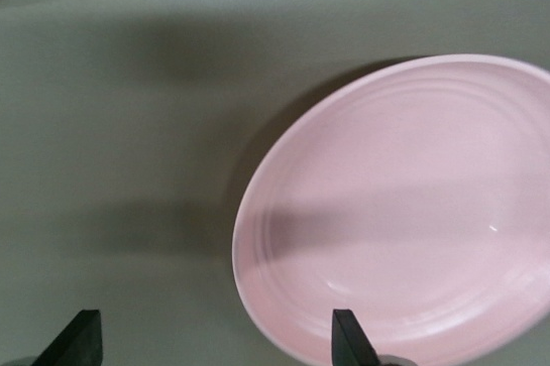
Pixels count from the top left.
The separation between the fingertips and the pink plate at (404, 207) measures 11.6cm.
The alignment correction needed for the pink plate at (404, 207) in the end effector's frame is 9.8cm right and 3.8cm up.
